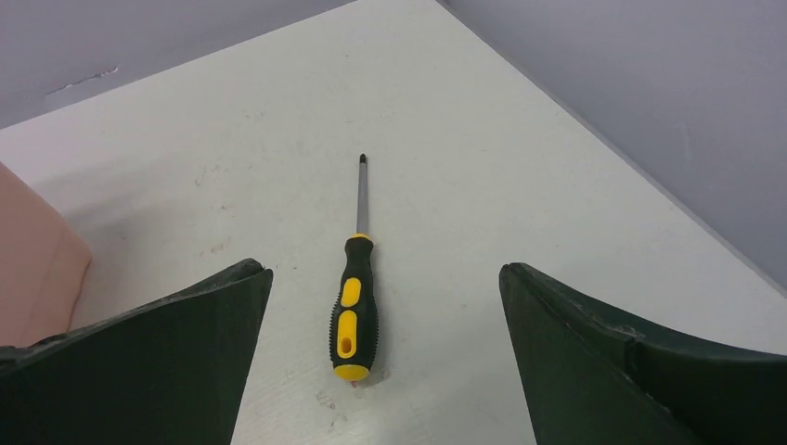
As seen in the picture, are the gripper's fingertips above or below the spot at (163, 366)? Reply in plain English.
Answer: In the picture, the gripper's fingertips are above the spot at (163, 366).
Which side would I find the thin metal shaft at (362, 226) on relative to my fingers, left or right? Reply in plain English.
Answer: My answer: left.
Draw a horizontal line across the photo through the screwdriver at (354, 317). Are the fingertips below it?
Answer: No.
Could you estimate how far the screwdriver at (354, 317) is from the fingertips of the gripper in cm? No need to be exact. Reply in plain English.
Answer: Close to 10 cm.
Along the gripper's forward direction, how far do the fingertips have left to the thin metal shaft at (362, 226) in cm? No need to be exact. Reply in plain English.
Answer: The thin metal shaft at (362, 226) is 12 cm ahead.
